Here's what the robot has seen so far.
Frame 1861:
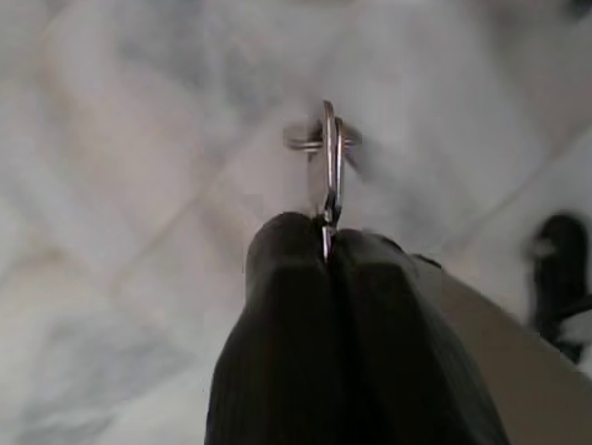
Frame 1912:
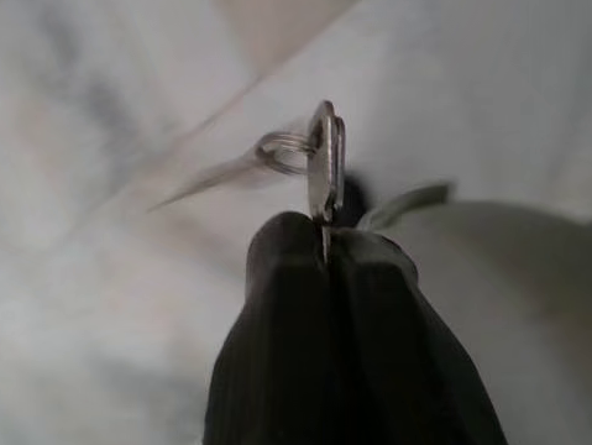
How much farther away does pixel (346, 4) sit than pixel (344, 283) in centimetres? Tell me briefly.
53.0 cm more distance.
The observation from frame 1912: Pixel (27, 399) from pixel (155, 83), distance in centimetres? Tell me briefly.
Around 56.7 cm.
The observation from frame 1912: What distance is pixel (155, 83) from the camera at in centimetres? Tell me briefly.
Roughly 62.4 cm.
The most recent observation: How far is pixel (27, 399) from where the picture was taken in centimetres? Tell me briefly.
Its depth is about 81.2 cm.
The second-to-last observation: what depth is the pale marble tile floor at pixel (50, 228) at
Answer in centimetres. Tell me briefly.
The pale marble tile floor at pixel (50, 228) sits about 64.5 cm away.
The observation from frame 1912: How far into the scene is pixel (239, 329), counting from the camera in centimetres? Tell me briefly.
Roughly 6.7 cm.
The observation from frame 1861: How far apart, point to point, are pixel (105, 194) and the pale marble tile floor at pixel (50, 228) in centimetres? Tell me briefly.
That's roughly 8.6 cm.
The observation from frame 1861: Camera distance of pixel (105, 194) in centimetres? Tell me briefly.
It's about 64.1 cm away.
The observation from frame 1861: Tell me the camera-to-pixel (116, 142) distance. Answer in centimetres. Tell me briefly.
It's roughly 63.4 cm from the lens.
